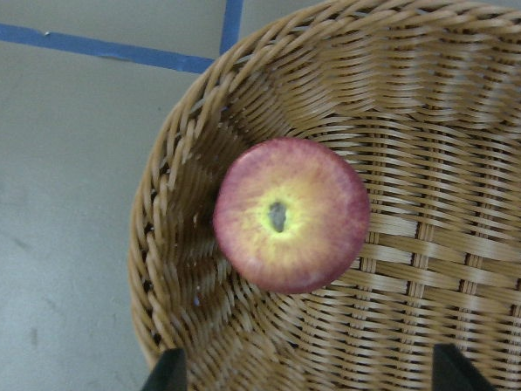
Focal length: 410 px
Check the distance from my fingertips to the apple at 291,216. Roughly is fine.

approximately 6 cm

